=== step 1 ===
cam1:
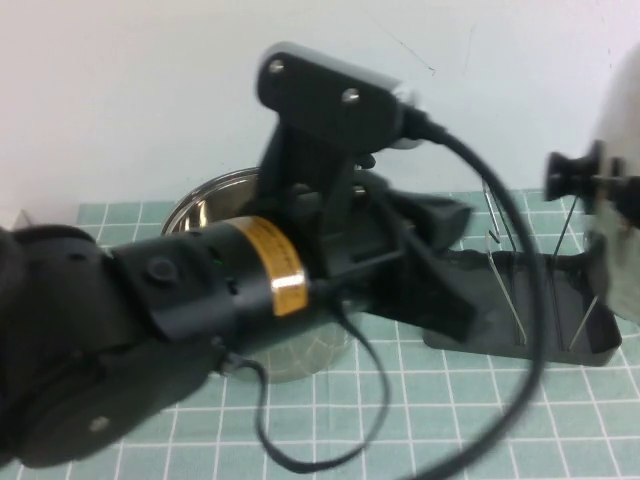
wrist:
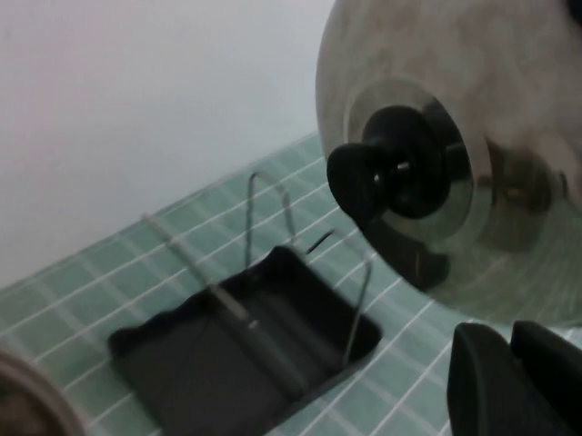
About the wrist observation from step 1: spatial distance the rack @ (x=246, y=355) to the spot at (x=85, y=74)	29.0 centimetres
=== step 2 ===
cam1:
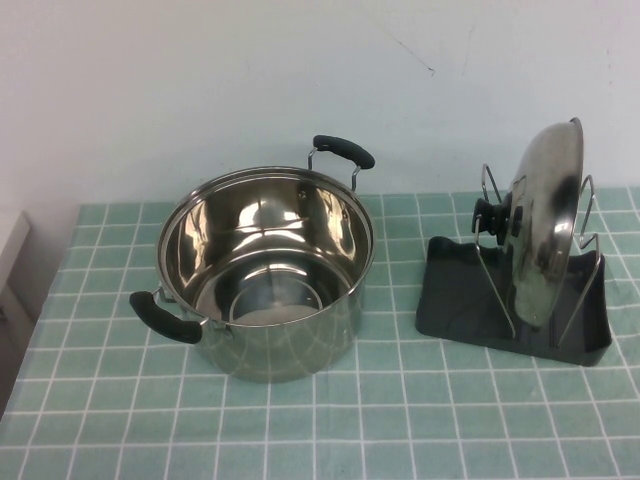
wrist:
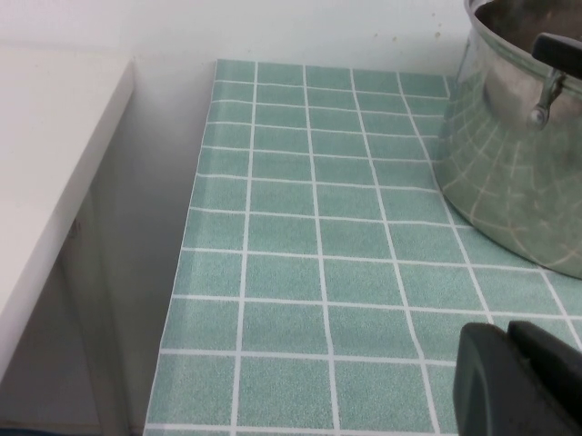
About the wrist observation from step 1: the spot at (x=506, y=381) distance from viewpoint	8.6 centimetres
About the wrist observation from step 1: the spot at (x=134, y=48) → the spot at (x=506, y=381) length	48.5 centimetres
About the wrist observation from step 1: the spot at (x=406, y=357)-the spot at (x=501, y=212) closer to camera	the spot at (x=501, y=212)
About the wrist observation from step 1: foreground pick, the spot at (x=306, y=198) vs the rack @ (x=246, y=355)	the rack @ (x=246, y=355)
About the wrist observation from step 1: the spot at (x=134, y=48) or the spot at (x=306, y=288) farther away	the spot at (x=306, y=288)
